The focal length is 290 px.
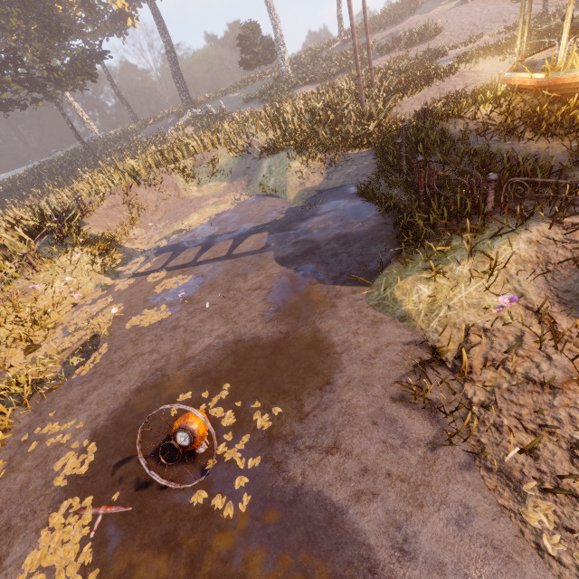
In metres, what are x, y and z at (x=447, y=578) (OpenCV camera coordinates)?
(1.27, 2.32, 2.32)

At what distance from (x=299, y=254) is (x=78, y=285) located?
740 centimetres

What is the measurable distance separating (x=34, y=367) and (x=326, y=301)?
6.76m

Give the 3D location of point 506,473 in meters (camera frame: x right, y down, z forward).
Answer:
(1.98, 1.68, 2.65)

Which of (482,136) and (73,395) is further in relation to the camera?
(482,136)

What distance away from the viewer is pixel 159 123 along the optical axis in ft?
145

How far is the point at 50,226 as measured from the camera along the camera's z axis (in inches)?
453

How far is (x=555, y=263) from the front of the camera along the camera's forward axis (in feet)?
13.5

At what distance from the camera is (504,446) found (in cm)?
281

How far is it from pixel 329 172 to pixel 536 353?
9405 millimetres

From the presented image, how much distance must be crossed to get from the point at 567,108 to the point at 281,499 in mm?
9623

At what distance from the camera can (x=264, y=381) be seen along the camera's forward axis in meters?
4.47

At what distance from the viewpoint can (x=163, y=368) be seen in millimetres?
5430

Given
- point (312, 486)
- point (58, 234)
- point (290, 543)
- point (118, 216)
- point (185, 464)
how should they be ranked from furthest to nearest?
point (118, 216) > point (58, 234) > point (185, 464) > point (312, 486) > point (290, 543)

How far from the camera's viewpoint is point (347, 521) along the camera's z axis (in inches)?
110

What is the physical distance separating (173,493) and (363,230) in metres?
6.45

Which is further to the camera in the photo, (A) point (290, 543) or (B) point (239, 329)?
(B) point (239, 329)

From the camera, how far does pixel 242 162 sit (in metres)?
14.6

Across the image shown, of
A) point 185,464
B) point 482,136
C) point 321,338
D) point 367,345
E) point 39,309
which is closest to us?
point 185,464

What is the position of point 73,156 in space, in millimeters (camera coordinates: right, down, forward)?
(-30208, -18556, 40531)

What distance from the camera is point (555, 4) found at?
19000 mm

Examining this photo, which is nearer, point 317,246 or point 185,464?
point 185,464

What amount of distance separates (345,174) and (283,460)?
9923 mm
